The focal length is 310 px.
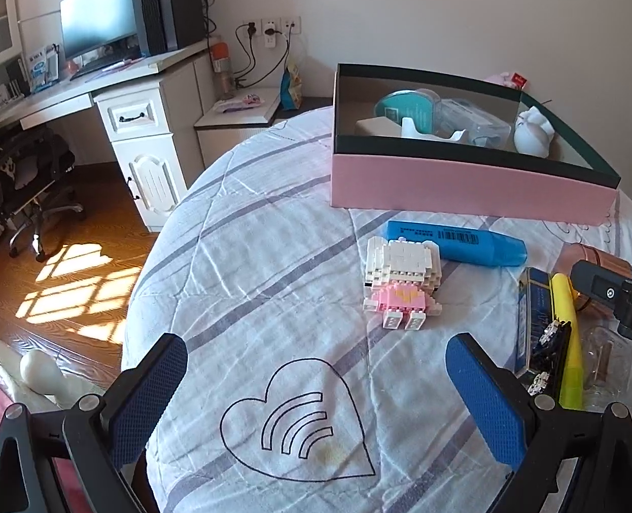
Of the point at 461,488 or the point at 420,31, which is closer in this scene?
the point at 461,488

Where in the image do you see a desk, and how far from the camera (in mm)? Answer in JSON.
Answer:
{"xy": [82, 89], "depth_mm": 772}

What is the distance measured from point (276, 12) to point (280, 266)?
134.2 centimetres

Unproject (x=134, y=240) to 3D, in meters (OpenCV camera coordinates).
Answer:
(-0.830, -0.067, 1.255)

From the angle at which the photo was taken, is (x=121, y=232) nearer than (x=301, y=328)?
No

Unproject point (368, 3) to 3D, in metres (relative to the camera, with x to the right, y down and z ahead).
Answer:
(0.221, -1.047, 0.972)

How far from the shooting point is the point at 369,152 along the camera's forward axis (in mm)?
203

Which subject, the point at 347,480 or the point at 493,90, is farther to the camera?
the point at 493,90

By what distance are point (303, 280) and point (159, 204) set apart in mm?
1187

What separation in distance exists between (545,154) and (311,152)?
0.870 feet

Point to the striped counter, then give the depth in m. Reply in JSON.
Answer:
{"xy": [270, 267], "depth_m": 0.190}

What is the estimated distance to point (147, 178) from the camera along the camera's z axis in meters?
1.063

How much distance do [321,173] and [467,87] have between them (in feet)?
0.907

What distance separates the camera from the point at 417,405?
0.426 ft

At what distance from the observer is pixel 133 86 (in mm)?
782

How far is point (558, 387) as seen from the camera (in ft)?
0.358

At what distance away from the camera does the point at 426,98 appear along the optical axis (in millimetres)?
267

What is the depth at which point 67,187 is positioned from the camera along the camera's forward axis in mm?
1425

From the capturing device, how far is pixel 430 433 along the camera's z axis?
4.71 inches
